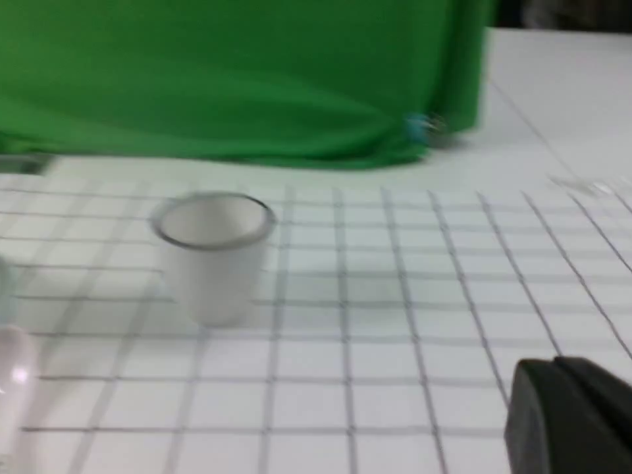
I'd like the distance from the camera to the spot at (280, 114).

Approximately 25 inches.

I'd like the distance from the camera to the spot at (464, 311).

Approximately 17 inches.

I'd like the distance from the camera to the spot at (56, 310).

Approximately 16 inches.

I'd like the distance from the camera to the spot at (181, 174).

Approximately 24 inches.

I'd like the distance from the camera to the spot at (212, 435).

Approximately 13 inches.

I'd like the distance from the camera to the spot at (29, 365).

Approximately 14 inches.

